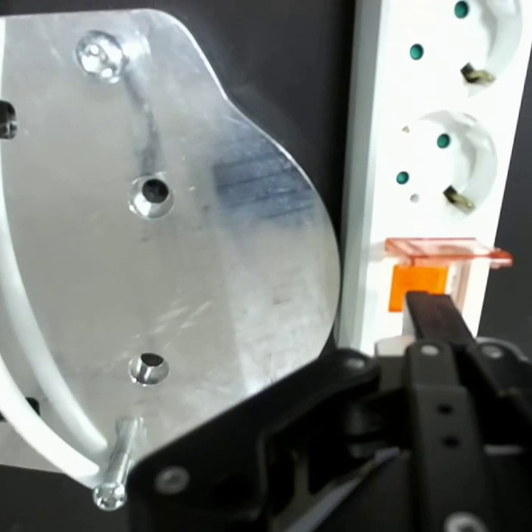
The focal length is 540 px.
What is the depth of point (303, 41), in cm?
19.3
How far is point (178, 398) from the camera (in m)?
0.23
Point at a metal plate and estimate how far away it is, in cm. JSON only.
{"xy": [200, 285], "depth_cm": 20.8}
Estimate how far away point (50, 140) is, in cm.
17.9
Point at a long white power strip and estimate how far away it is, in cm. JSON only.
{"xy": [440, 49], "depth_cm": 17.3}
